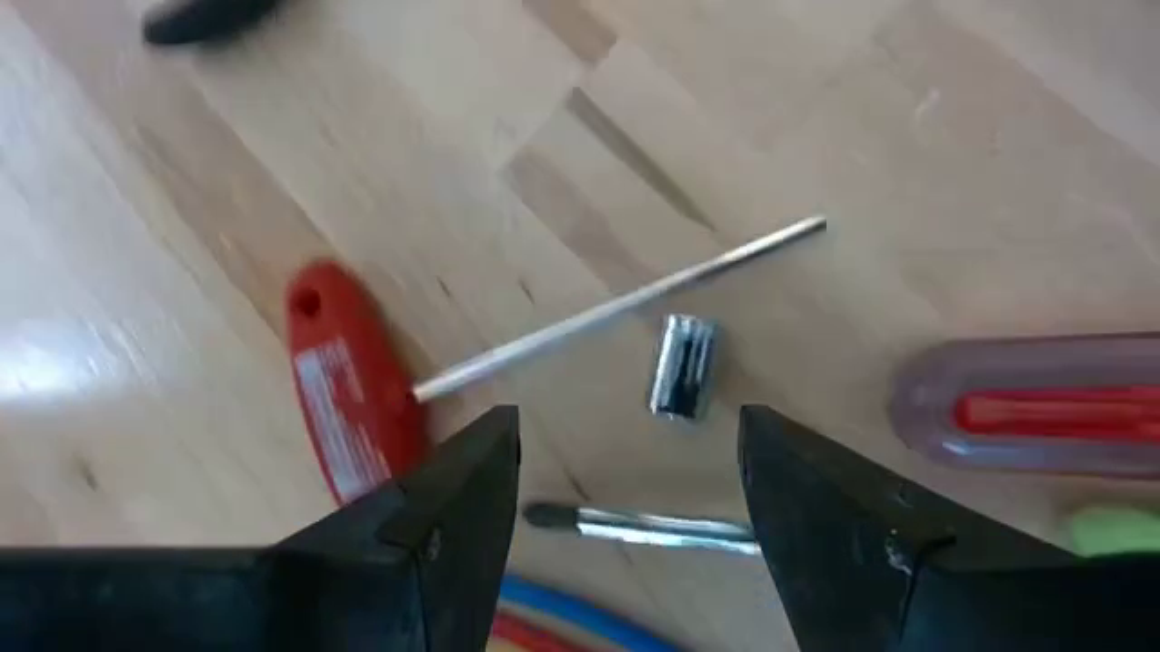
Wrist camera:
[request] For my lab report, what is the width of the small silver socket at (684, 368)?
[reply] 0.012 meters.
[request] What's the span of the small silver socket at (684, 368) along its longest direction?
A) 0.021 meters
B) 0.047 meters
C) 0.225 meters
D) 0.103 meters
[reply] A
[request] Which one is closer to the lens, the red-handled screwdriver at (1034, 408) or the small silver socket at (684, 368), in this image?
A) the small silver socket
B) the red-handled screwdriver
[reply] B
